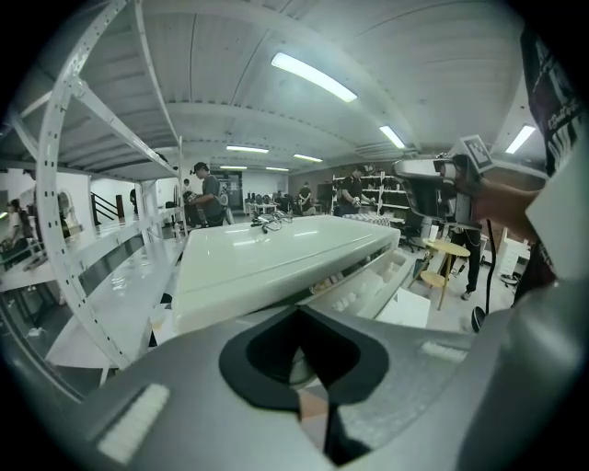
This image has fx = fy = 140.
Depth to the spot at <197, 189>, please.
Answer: 14.4ft.
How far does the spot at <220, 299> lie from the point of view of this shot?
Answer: 0.3ft.
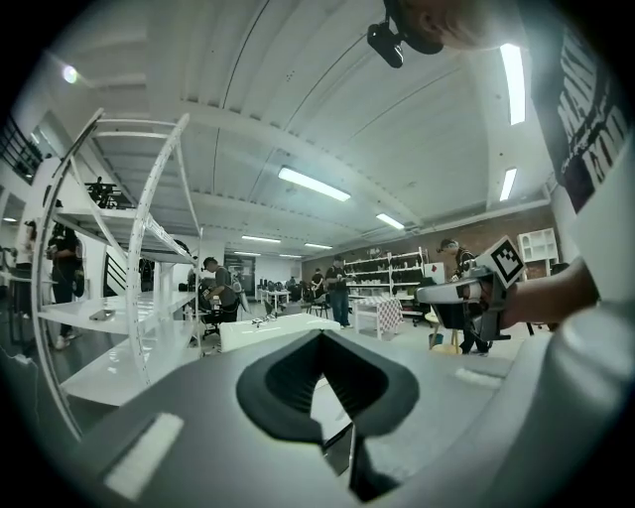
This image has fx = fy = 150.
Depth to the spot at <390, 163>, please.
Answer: 6.5ft.
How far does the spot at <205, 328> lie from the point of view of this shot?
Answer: 8.8ft.
